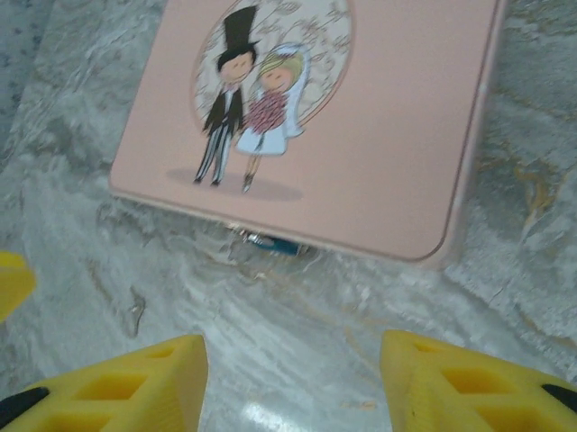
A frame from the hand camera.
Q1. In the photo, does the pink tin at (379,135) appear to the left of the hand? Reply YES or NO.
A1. NO

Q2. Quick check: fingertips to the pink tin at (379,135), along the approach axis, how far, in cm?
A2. approximately 10.0 cm

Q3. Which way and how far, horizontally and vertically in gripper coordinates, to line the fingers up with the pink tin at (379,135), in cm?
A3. right: 4.1 cm, then up: 3.4 cm

